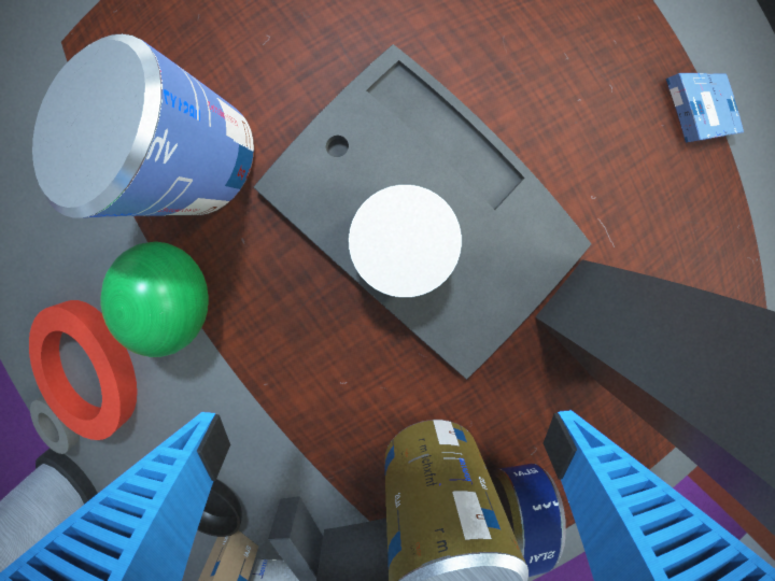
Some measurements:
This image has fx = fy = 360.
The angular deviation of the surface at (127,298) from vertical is 74°.
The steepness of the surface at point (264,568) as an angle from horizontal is 90°.
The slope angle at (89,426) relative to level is 0°.
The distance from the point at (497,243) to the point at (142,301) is 19.4 centimeters.
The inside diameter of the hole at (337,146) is 1.3 centimeters.
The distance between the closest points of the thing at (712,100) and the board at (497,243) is 13.6 centimeters.
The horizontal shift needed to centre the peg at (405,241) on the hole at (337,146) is 6.2 centimeters.
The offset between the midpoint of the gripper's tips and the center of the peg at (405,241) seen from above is 5.5 centimeters.
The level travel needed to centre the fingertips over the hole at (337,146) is 10.9 centimeters.
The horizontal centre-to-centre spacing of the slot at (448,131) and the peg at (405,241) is 6.7 centimeters.
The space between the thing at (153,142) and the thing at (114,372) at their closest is 10.6 centimeters.
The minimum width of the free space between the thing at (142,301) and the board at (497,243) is 5.4 centimeters.
